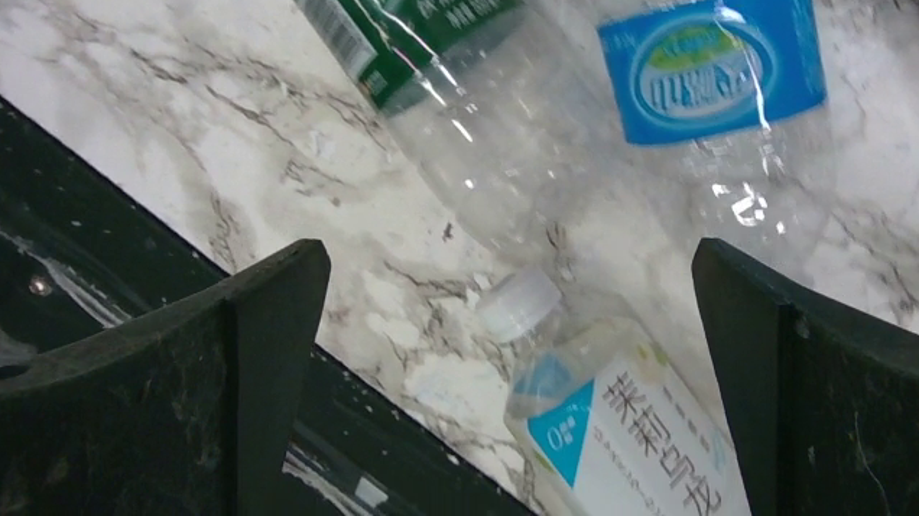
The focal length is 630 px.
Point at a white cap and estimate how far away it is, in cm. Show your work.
Pixel: (519, 302)
Endpoints: (487, 328), (550, 279)
Apparent size = √((550 − 487)² + (328 − 279)²) = 80 px
Actual size ≈ 2.9 cm
Distance from the camera = focal length × actual size / apparent size = 630 × 2.9 / 80 = 22.8 cm
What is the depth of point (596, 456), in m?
0.212
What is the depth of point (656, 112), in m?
0.184
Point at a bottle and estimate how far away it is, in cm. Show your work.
Pixel: (617, 432)
Endpoints: (531, 468), (669, 365)
Apparent size = √((669 − 531)² + (468 − 365)²) = 172 px
Actual size ≈ 6.3 cm
Distance from the camera = focal length × actual size / apparent size = 630 × 6.3 / 172 = 23.1 cm
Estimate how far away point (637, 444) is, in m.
0.215
